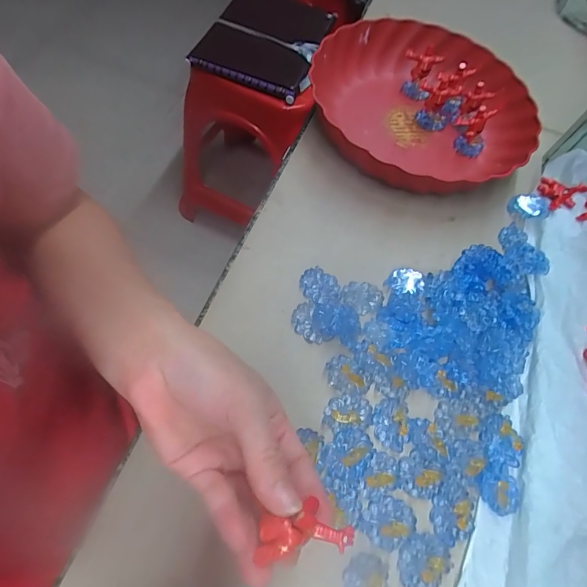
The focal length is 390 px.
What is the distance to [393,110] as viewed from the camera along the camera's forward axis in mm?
459

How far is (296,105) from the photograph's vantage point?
2.620 ft

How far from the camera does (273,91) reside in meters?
0.797

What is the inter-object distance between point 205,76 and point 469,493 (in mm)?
855

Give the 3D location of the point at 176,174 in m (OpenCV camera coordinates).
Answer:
(-0.363, -0.370, 1.210)

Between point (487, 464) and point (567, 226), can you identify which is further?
point (567, 226)

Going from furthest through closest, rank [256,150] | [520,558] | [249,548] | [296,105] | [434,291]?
[256,150], [296,105], [434,291], [520,558], [249,548]

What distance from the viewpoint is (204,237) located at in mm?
1237

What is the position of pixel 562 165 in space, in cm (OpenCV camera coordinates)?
(27.4, -13.0, 39.7)

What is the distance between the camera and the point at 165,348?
207 mm

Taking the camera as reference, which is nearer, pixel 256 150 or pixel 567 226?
pixel 567 226

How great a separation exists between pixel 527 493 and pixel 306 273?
236 mm

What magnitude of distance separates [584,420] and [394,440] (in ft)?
0.490

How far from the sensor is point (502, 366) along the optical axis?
32.3cm

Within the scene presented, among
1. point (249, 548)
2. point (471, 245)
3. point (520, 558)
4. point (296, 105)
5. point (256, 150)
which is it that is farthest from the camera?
point (256, 150)

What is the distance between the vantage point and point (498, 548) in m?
0.275

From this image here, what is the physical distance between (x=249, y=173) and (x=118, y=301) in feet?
4.033

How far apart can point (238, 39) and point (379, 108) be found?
22.55 inches

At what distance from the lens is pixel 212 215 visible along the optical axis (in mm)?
1193

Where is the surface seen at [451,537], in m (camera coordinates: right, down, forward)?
(0.110, 0.170, 0.271)

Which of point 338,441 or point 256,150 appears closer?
point 338,441

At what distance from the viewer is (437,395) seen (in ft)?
1.038

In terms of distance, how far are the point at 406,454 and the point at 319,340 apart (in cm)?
10.8
